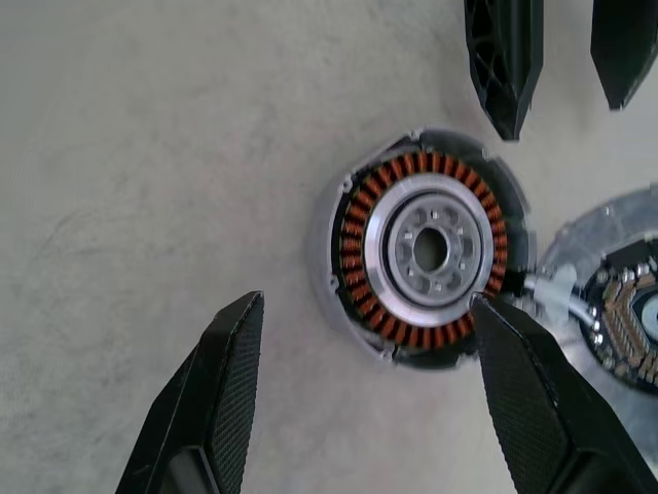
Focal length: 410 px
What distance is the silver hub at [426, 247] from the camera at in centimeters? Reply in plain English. 16.8 centimetres.
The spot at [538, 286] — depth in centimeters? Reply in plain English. Roughly 16.6 centimetres from the viewpoint.
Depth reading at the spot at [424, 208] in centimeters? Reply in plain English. Its depth is about 16.0 centimetres.
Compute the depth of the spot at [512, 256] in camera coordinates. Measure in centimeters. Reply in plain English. Its depth is about 17.7 centimetres.
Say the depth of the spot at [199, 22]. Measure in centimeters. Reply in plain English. The depth is 15.8 centimetres.
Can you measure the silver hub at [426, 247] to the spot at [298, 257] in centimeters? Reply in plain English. The distance is about 5.3 centimetres.
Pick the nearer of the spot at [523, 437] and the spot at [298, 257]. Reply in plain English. The spot at [523, 437] is the nearer one.
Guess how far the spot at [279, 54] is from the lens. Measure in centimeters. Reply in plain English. About 16.8 centimetres.
